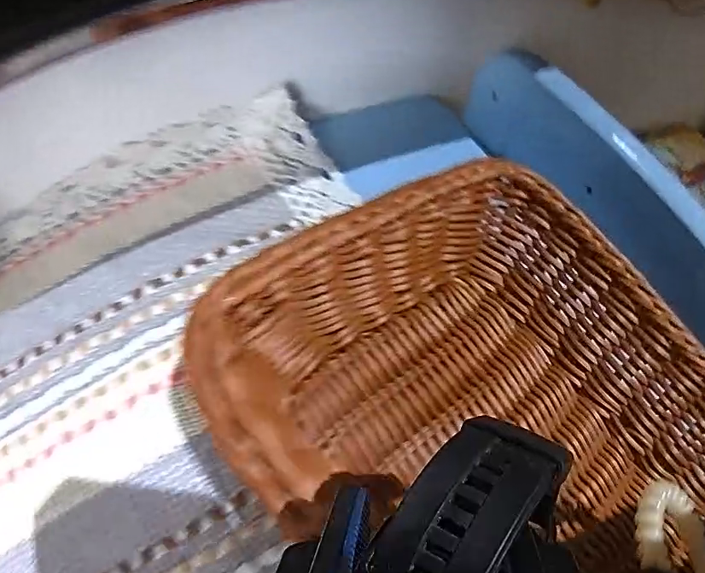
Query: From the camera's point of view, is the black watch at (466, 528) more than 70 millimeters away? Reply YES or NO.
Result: YES.
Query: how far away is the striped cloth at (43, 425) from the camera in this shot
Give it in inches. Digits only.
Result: 9.5
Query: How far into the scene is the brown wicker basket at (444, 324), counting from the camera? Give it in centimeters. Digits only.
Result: 27.4
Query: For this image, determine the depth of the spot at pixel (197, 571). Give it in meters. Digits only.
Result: 0.210
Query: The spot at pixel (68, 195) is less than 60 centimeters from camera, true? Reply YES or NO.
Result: YES.
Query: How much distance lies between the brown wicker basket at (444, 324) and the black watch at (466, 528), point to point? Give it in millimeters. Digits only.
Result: 185
